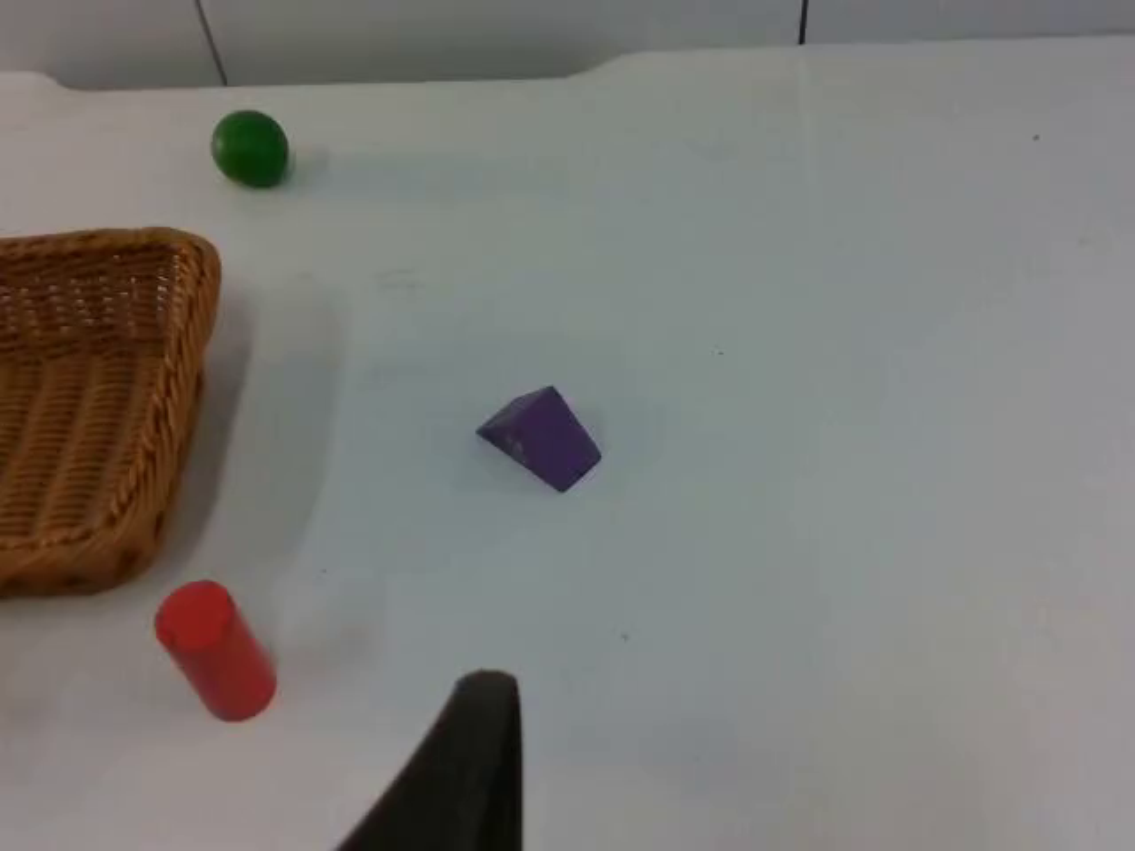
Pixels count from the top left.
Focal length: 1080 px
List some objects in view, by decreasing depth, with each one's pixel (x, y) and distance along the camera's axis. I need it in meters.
1. green ball: [249, 148], 0.643 m
2. brown wicker basket: [105, 334], 0.565 m
3. purple triangular block: [538, 429], 0.487 m
4. red cylinder: [199, 624], 0.395 m

